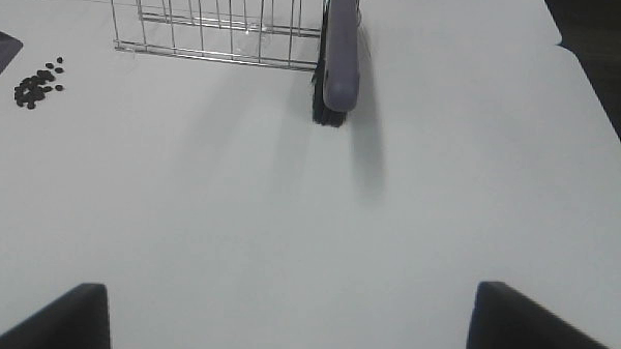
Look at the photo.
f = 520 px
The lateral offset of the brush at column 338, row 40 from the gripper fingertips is 50 mm to the right.
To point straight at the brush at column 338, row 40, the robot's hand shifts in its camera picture up.
